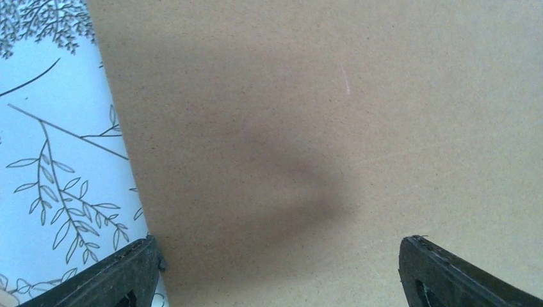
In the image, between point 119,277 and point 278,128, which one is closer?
point 119,277

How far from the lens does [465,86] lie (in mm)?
140

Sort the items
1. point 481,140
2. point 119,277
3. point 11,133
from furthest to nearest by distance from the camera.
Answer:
point 481,140, point 11,133, point 119,277

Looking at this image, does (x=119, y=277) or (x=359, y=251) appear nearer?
(x=119, y=277)

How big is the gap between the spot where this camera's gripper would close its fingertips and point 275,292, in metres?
0.027

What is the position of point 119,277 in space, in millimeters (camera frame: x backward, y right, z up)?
(-73, -41, -33)

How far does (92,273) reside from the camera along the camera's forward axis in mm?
67

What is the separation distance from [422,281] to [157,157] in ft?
0.317

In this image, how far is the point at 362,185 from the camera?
0.404ft

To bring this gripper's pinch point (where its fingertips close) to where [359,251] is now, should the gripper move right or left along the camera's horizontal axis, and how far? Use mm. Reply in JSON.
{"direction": "right", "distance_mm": 36}

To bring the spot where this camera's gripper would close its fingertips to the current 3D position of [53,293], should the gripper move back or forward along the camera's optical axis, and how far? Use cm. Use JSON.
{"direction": "back", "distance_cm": 3.7}

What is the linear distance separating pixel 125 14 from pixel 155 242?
8.5 cm

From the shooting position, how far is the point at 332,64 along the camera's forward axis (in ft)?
0.403

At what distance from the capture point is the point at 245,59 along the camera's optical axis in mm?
114

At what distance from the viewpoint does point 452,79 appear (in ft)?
0.454

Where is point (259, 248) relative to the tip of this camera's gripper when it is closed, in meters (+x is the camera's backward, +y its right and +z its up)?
(-0.015, -0.007, -0.004)

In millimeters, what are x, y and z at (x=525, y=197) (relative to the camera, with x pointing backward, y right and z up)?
(-146, 135, -24)

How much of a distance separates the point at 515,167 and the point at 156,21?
0.615 ft

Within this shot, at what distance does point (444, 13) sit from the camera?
0.139 metres

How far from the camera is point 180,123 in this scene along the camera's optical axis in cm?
10.6

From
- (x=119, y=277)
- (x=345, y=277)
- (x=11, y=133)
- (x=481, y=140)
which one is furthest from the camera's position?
(x=481, y=140)

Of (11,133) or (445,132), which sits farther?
(445,132)

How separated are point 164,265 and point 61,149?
0.055 metres

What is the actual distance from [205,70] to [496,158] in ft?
0.496

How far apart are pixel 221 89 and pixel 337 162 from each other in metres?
0.058

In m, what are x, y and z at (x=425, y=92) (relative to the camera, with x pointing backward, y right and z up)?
(-0.134, 0.074, 0.029)

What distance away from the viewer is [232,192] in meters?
0.109
